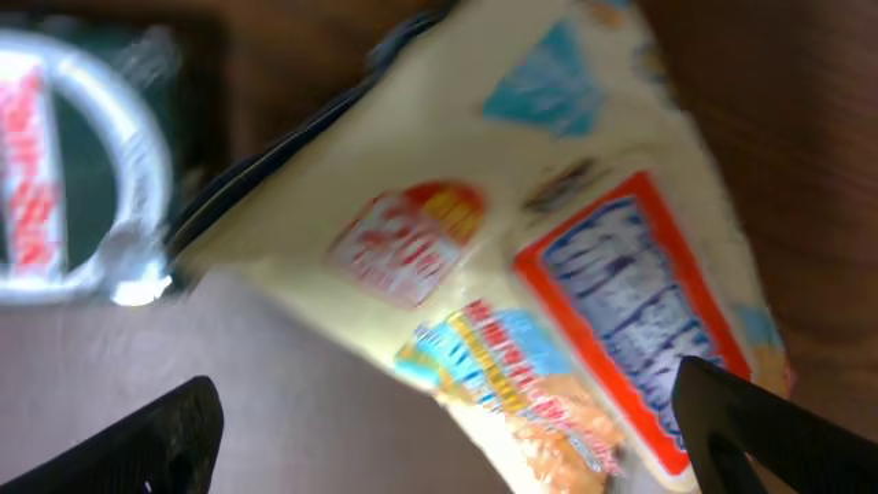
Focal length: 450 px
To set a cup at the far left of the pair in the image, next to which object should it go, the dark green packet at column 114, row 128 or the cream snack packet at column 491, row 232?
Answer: The dark green packet
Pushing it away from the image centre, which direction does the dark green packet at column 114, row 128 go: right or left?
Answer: Left
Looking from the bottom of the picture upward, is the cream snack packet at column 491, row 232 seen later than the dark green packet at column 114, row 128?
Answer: No
